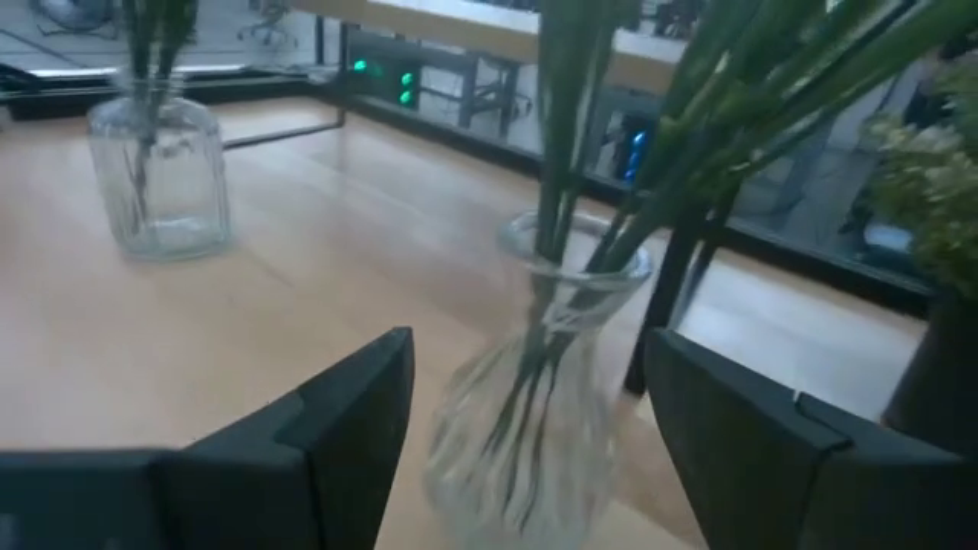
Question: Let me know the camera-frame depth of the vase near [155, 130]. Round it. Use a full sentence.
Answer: The distance between the lens and the vase near [155, 130] is 26 centimeters.

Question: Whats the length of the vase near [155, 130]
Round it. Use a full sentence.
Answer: The overall length of the vase near [155, 130] works out to 10 centimeters.

